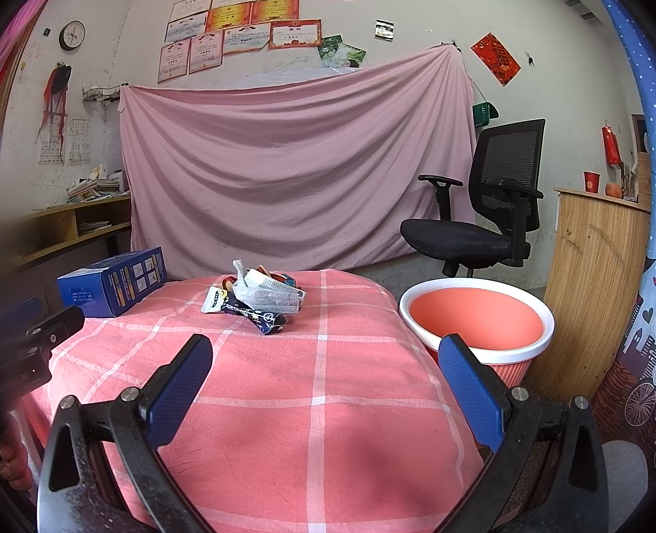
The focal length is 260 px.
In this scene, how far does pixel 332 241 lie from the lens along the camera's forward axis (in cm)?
121.8

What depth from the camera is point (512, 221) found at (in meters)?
0.65

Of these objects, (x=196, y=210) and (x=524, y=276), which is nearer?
(x=196, y=210)

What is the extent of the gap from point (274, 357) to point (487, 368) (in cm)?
19.7

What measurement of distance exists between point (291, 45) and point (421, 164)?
3.017 feet

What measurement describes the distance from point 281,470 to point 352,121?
1278mm

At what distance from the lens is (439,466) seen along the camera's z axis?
11.1 cm

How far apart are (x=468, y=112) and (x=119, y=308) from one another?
5.118ft

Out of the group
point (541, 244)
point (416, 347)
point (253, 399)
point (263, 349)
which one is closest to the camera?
point (253, 399)

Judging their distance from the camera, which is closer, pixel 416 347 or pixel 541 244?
pixel 416 347

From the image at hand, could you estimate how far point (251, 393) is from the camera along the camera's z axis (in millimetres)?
181

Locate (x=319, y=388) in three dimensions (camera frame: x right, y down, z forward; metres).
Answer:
(-0.006, 0.095, 0.188)

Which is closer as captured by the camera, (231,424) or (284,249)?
(231,424)

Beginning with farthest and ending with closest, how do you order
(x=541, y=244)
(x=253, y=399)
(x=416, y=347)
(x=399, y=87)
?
1. (x=541, y=244)
2. (x=399, y=87)
3. (x=416, y=347)
4. (x=253, y=399)

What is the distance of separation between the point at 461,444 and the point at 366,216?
1133mm

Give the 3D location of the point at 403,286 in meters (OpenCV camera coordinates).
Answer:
(0.415, 0.109, 1.397)

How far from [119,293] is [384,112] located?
125.2cm

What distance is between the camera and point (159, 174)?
40.88 inches

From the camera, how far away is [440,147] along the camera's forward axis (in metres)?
1.12

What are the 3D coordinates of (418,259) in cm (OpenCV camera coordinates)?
(48.5, -3.9, 135.2)

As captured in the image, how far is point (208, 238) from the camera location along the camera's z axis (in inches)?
46.37

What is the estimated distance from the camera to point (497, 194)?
92.9 cm

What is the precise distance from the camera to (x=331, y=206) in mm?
1194
